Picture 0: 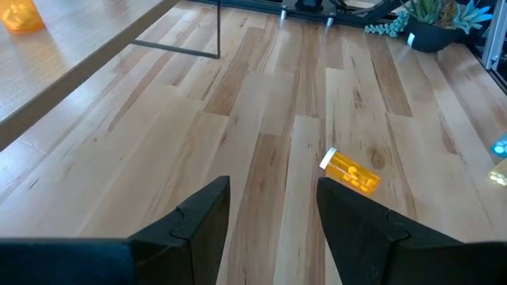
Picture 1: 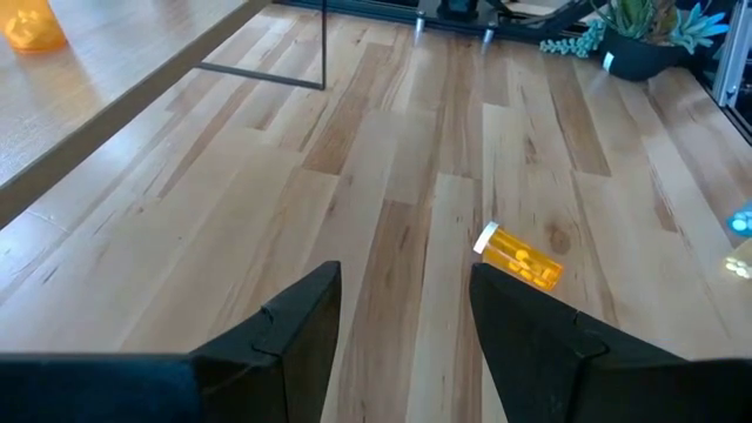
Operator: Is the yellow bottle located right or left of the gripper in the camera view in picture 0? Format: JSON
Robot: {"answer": "right"}
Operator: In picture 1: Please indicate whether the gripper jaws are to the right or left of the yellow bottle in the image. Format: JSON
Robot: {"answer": "left"}
